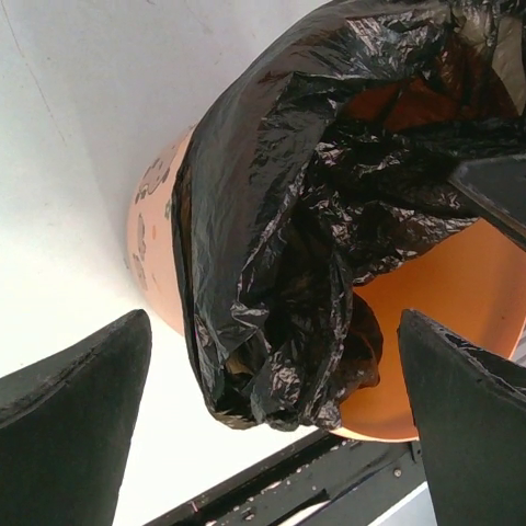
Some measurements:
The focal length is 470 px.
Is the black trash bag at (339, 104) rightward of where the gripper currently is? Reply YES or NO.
YES.
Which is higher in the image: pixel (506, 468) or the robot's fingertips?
The robot's fingertips are higher in the image.
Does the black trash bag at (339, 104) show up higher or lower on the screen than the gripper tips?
In the photo, the black trash bag at (339, 104) appears higher than the gripper tips.
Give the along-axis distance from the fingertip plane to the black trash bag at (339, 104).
Looks like 10.6 cm.
